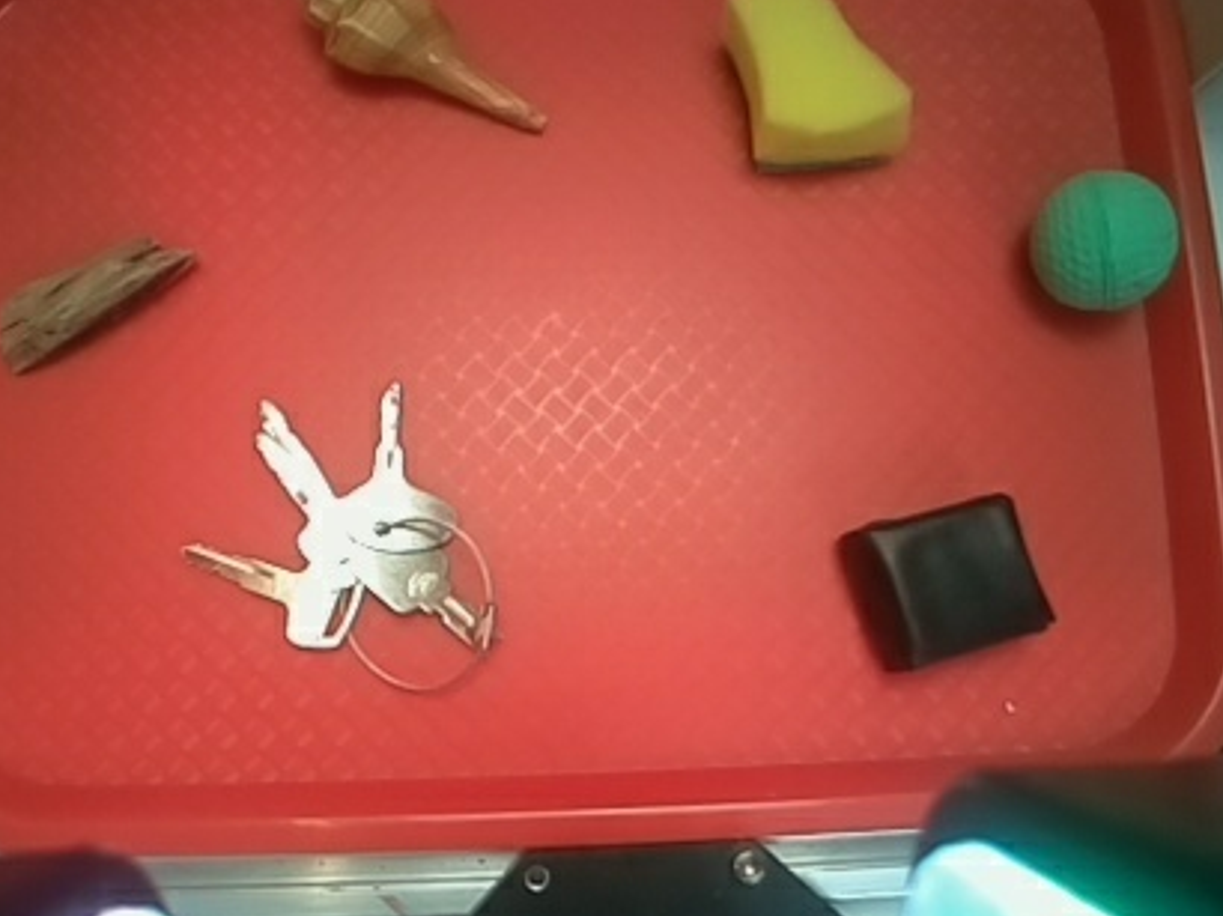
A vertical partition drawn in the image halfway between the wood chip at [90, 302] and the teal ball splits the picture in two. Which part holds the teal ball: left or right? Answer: right
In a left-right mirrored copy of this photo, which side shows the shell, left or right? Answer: right
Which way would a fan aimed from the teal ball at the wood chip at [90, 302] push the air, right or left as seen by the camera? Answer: left
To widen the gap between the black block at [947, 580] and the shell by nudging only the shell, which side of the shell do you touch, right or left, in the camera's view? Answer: right
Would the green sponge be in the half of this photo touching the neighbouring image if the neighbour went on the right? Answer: yes
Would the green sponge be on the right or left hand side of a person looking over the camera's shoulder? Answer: right
